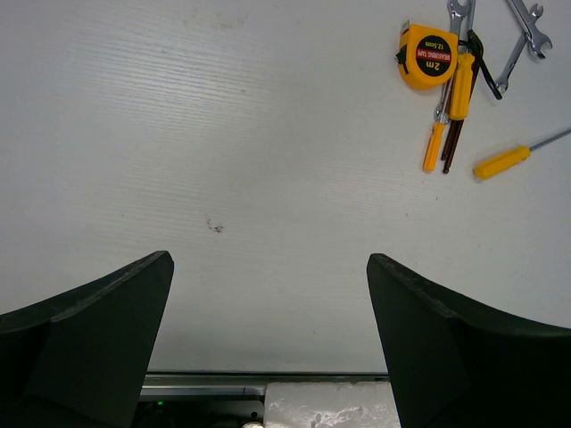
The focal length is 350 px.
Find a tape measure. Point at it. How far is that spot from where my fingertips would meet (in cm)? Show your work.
Where the fingertips would meet: pixel (268, 259), depth ≈ 14.9 cm
Tape measure: pixel (426, 55), depth ≈ 33.5 cm
Ahead = object depth - fingertip depth = 33.5 - 14.9 = 18.6 cm
Right of the fingertips ≈ 14.6 cm
Down from the fingertips ≈ -17.6 cm
Distance = √(ahead² + right² + down²) = √(18.6² + 14.6² + (-17.6)²) = 29.5 cm
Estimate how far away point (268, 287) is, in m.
0.339
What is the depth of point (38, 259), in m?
0.295
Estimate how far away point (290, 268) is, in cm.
34.3
